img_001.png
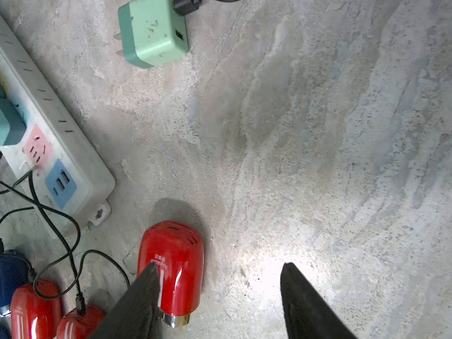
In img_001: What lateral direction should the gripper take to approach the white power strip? Left
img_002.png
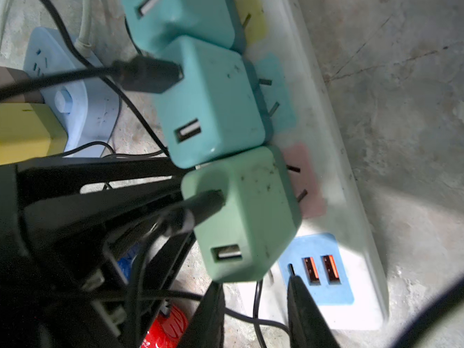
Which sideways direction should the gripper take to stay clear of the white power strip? Left
